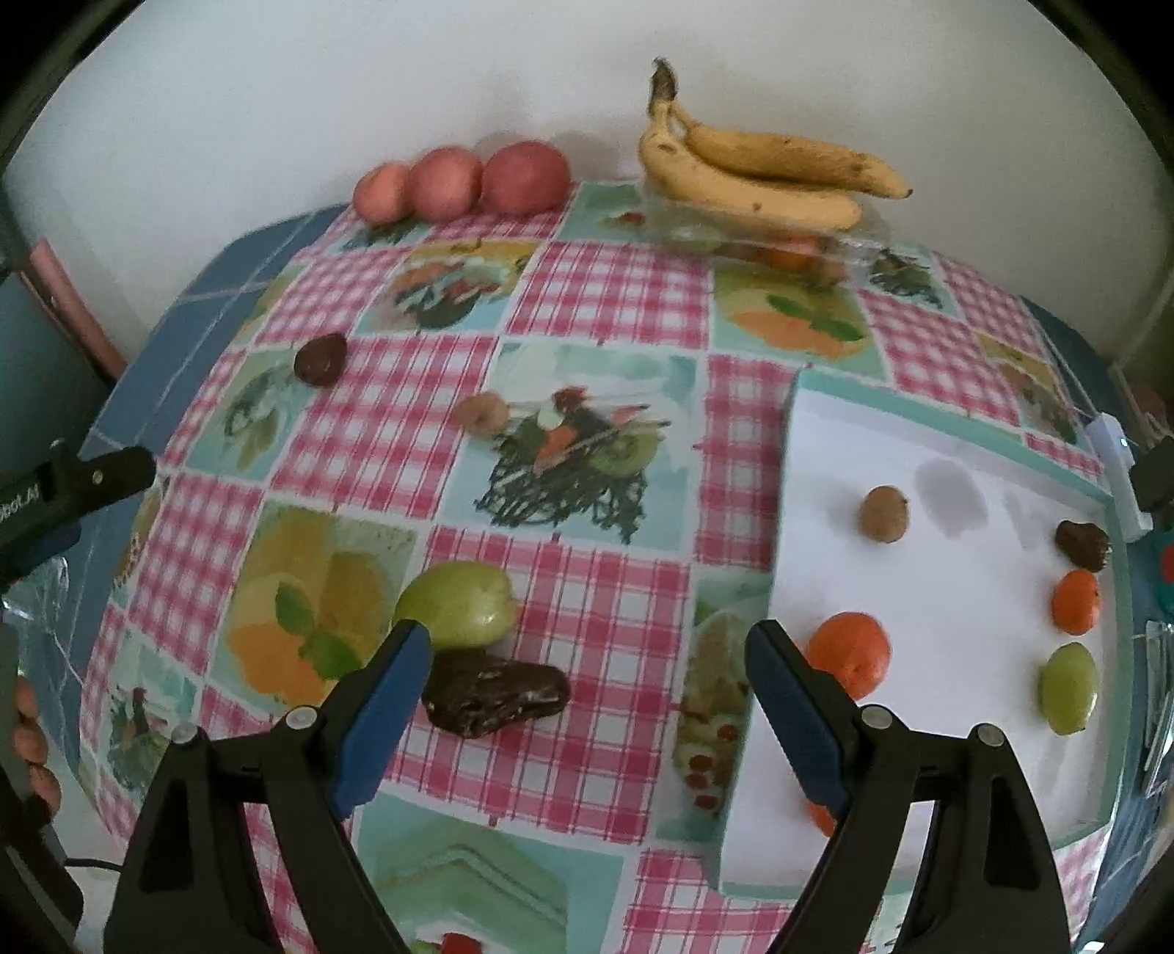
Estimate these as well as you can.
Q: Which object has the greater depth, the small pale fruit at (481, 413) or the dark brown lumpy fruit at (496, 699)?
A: Comparing how far the small pale fruit at (481, 413) and the dark brown lumpy fruit at (496, 699) are from the camera, the farther is the small pale fruit.
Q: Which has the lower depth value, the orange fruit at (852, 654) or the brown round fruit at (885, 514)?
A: Comparing how far the orange fruit at (852, 654) and the brown round fruit at (885, 514) are from the camera, the nearer is the orange fruit.
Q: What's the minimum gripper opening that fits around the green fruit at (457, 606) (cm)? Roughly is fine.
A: Side to side, the width of the green fruit at (457, 606) is about 3 centimeters.
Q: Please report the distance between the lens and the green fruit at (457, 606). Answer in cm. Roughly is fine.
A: From the look of it, the green fruit at (457, 606) is 16 centimeters from the camera.
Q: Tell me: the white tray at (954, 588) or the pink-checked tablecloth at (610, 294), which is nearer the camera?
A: The nearer to the camera, of the white tray at (954, 588) and the pink-checked tablecloth at (610, 294), is the white tray.
